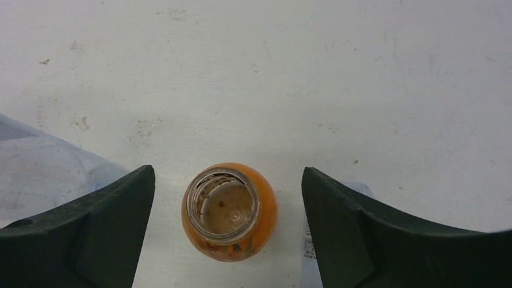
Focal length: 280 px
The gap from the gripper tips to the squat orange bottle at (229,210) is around 0.02 meters.
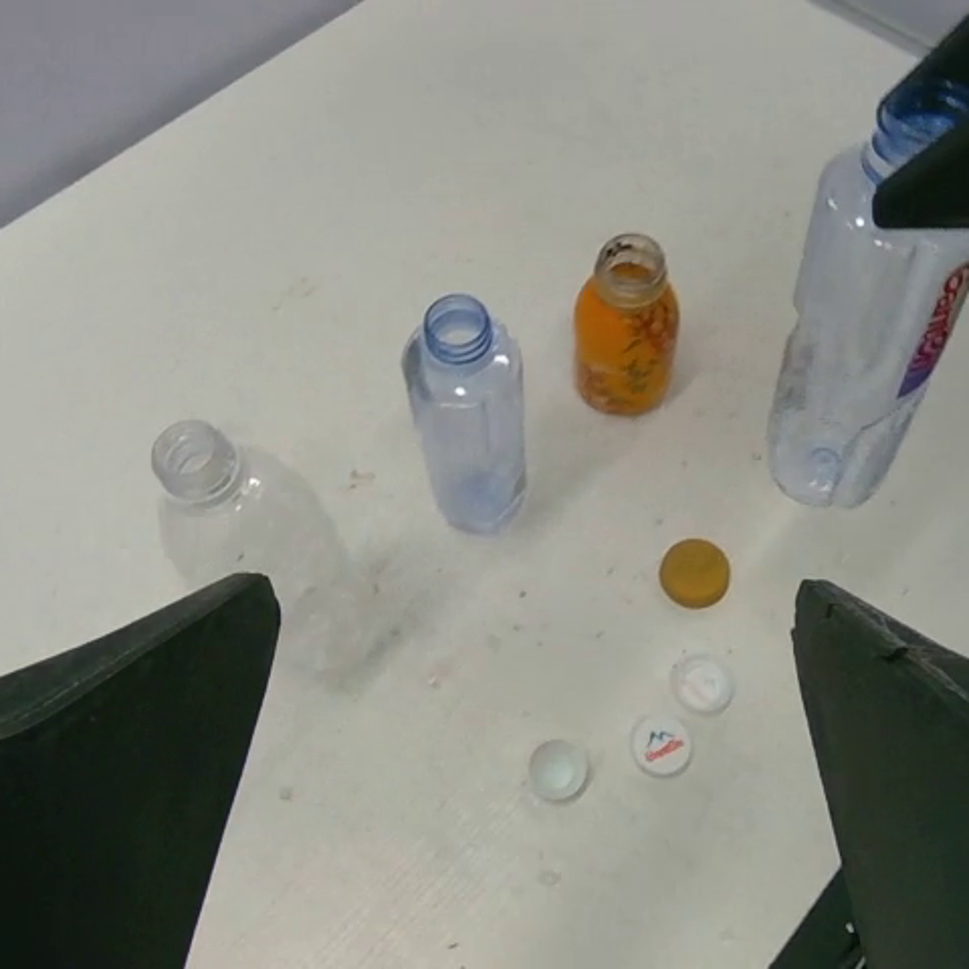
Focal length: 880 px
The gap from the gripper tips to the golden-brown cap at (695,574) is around 0.37 meters.
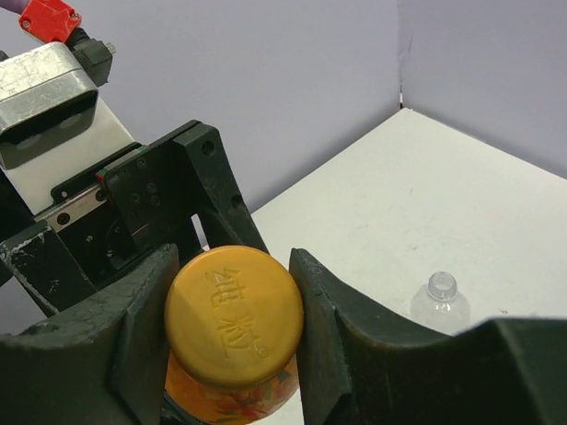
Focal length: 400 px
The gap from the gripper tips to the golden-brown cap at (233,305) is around 0.04 meters.
